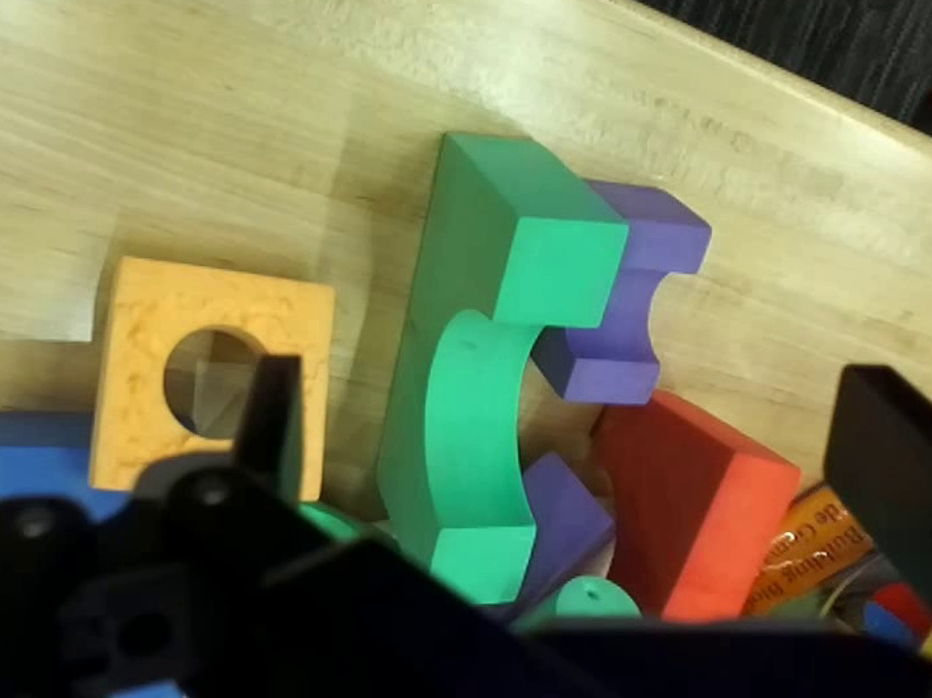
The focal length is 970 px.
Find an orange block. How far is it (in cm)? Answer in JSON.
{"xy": [705, 487], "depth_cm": 36.0}
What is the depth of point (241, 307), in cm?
33.1
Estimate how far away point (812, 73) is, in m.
1.468
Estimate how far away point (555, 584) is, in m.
0.376
